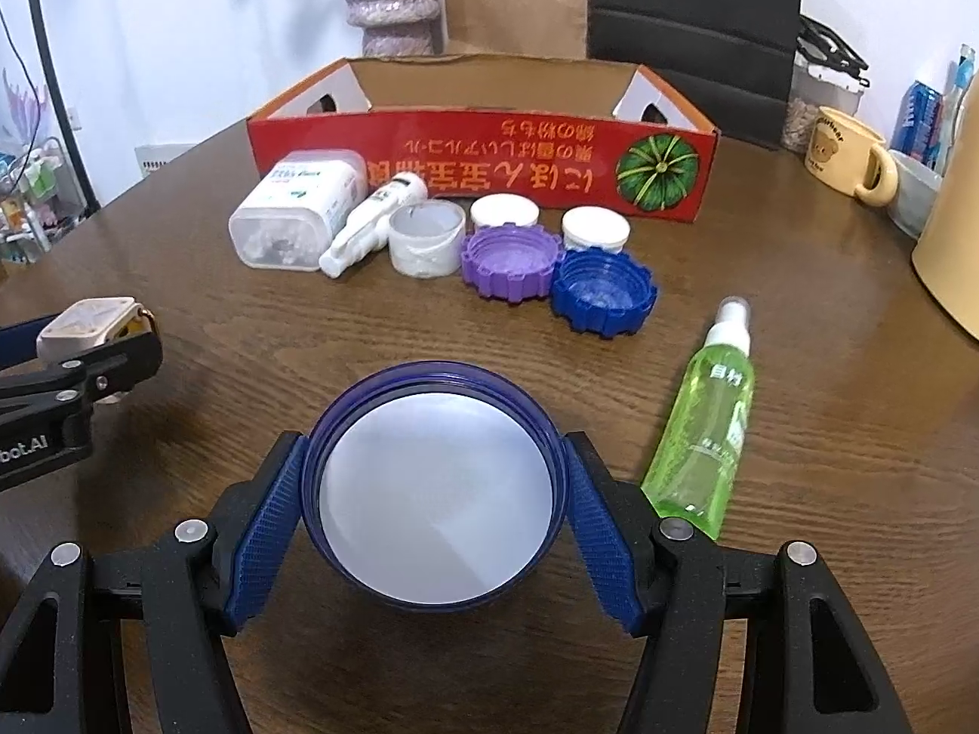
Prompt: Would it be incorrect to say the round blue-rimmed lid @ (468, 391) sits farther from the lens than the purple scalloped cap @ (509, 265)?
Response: yes

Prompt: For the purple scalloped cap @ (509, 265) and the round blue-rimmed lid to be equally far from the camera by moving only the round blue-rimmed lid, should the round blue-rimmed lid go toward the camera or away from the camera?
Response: away from the camera

